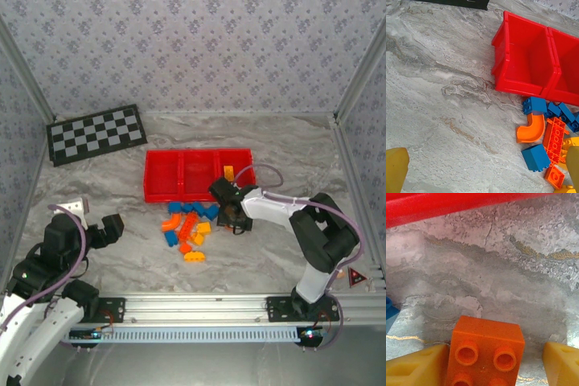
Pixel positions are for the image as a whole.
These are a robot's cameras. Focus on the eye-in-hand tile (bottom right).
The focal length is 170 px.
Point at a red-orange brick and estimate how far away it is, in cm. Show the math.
Pixel: (486, 350)
Opposite edges: (449, 352), (520, 363)
Apparent span = sqrt((520 - 449)^2 + (363 - 352)^2) = 72 px
Real span ≈ 3.1 cm
Depth = focal length * real span / apparent span = 170 * 3.1 / 72 = 7.3 cm
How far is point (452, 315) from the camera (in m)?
0.09
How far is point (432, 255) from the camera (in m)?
0.08
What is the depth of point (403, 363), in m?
0.07
